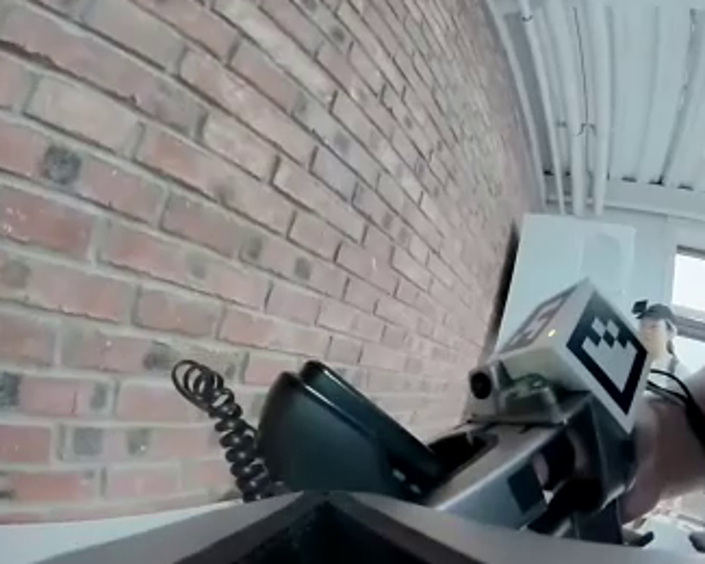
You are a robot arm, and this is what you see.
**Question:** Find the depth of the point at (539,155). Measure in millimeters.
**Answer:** ~2097 millimetres

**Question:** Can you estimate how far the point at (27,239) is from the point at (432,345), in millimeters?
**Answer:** ~1029 millimetres

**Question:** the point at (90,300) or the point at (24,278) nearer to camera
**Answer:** The point at (24,278)

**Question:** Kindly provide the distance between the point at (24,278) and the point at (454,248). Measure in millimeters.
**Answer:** ~1067 millimetres

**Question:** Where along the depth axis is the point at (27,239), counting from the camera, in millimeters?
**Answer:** ~233 millimetres

